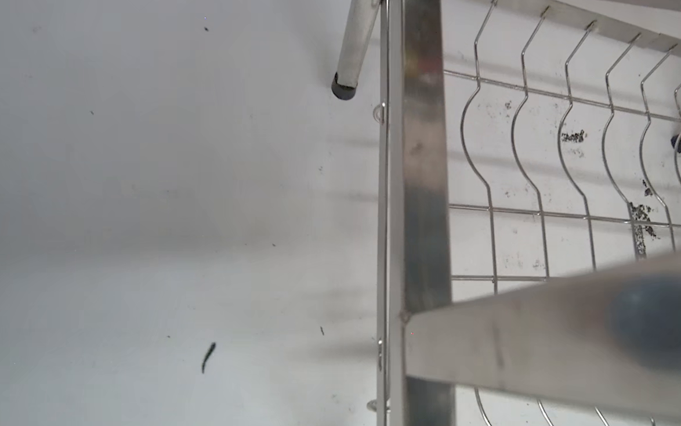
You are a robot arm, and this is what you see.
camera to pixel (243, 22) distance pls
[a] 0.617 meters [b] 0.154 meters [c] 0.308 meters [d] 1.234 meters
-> [c] 0.308 meters
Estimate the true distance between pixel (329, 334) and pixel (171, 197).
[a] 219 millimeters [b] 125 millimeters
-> [b] 125 millimeters
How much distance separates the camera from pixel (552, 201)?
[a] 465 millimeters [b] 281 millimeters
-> [b] 281 millimeters
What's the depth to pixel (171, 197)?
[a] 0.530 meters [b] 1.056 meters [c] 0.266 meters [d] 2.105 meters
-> [c] 0.266 meters
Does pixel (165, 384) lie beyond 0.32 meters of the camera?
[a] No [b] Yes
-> [a] No
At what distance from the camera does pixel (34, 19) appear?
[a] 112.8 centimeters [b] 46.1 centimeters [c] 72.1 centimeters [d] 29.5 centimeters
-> [d] 29.5 centimeters
